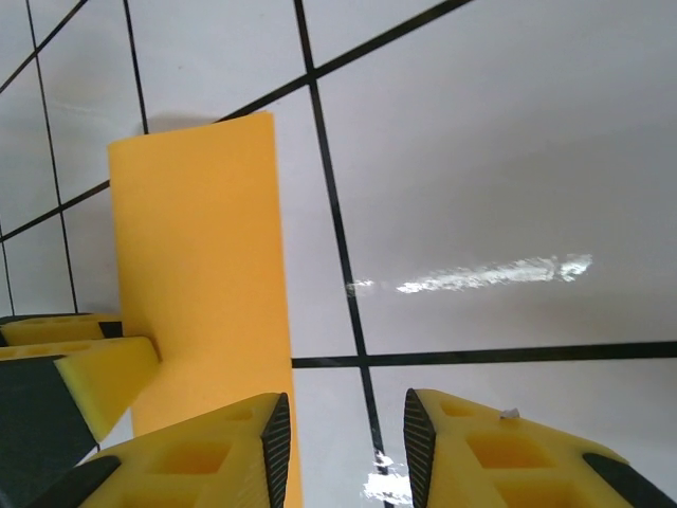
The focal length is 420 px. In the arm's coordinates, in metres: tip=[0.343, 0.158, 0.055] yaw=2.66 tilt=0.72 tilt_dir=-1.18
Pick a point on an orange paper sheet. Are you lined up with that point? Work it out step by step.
Orange paper sheet: pixel (196, 201)
Where the gripper would land if it went straight down: (426, 365)
Gap right in the image ~ -0.099 m
Gap up in the image ~ 0.059 m
Image right, in the arm's axes = (cos(yaw), sin(yaw)) = (cos(2.66), sin(2.66)) = (-0.886, 0.463)
Image up, in the arm's axes = (-sin(yaw), cos(yaw)) = (-0.463, -0.886)
Move = gap right * image right + gap up * image up = -0.099 * (-0.886, 0.463) + 0.059 * (-0.463, -0.886) = (0.060, -0.098) m
Target = tip + move = (0.343, 0.158) + (0.060, -0.098) = (0.403, 0.060) m
Length of the move = sqrt(0.060**2 + (-0.098)**2) = 0.115 m
Lined up (within 0.02 m)? 0.115 >= 0.02, so no
